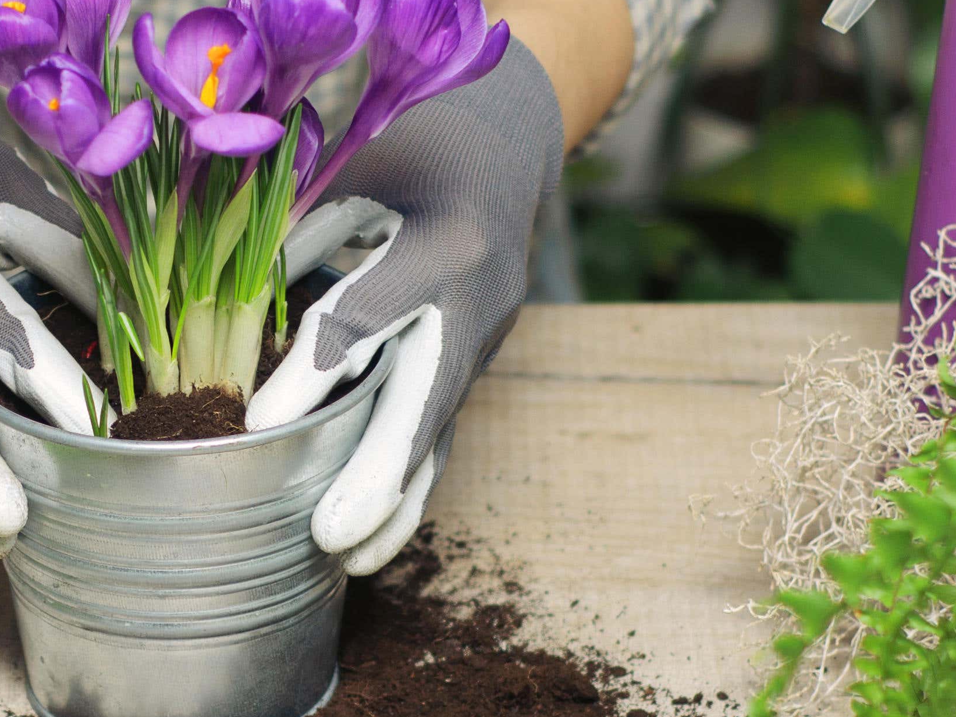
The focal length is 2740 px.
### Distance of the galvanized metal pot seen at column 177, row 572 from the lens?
86.3 cm

